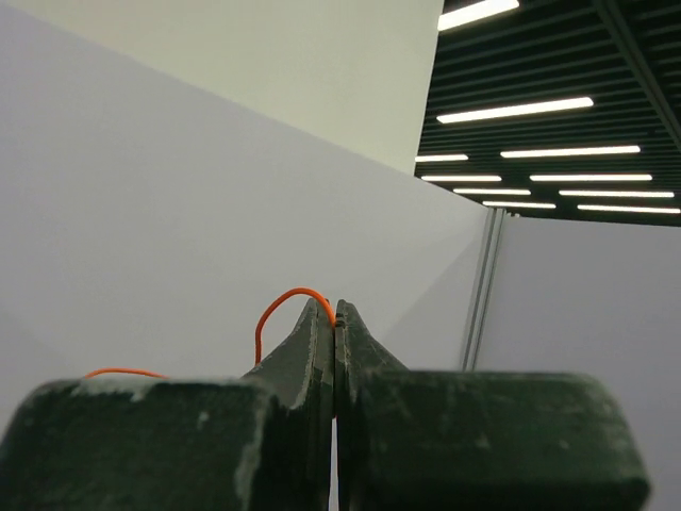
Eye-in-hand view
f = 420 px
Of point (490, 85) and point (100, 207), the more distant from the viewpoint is point (490, 85).
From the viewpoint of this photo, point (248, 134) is 56.2 cm away.
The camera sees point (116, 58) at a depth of 44.9 cm.
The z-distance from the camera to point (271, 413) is 3.8 cm.
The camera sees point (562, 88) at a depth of 259.9 cm.
